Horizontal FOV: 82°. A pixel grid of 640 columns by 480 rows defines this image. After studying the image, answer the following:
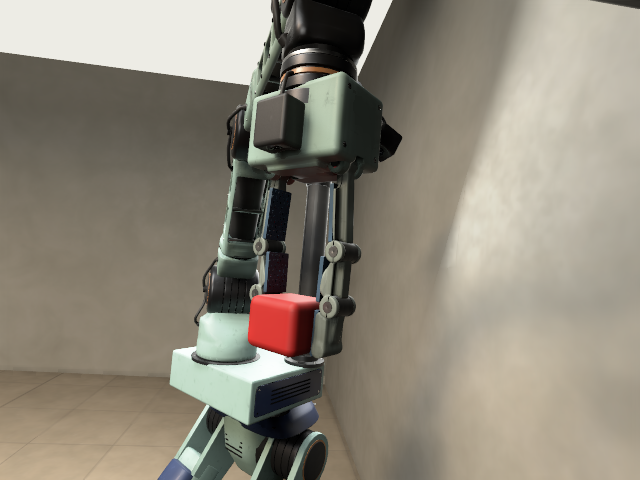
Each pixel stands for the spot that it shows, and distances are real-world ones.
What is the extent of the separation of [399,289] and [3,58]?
3933 millimetres

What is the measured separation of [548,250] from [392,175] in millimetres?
1187

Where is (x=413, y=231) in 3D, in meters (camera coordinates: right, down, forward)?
(0.385, -0.035, 1.524)

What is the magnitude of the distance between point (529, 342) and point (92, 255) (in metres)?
3.461

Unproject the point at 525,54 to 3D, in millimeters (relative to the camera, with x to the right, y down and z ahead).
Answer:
(495, -446, 890)

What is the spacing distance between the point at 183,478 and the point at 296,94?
927 millimetres

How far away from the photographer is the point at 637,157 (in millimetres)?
584

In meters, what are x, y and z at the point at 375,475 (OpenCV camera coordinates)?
(0.260, 1.103, 1.732)

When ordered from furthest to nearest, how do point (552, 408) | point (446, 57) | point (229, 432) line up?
point (446, 57) → point (229, 432) → point (552, 408)

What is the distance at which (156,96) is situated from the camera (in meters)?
3.364

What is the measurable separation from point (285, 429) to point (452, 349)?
578 millimetres

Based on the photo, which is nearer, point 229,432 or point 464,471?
point 229,432

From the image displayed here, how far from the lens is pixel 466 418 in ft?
3.297

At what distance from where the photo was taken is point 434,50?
1.471 meters

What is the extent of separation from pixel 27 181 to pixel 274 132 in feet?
12.762

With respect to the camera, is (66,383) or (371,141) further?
(66,383)

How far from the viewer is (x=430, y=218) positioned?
1364 millimetres

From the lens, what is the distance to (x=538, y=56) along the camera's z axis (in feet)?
2.762

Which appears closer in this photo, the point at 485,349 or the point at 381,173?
the point at 485,349

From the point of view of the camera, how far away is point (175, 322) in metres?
3.298

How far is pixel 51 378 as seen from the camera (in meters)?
3.021

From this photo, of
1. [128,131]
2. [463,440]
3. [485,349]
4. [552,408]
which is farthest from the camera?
[128,131]

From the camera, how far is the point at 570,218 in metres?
0.707
